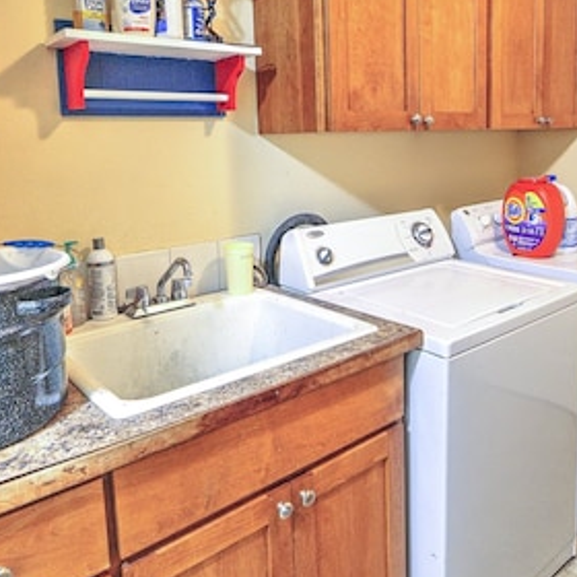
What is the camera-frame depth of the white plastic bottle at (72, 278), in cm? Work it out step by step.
Opposite edges: (71, 240), (76, 327)
Physical size parallel to the image plane ≈ 21.8 cm
Size in pixels = √((76 - 71)² + (327 - 240)²) = 87 px
Focal length ≈ 590 px
Distance from the camera = focal length × physical size / size in pixels = 590 × 21.8 / 87 = 147.8 cm
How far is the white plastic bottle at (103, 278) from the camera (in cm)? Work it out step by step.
Opposite edges: (99, 236), (103, 320)
Physical size parallel to the image plane ≈ 21.2 cm
Size in pixels = √((103 - 99)² + (320 - 236)²) = 84 px
Distance from the camera = focal length × physical size / size in pixels = 590 × 21.2 / 84 = 148.9 cm
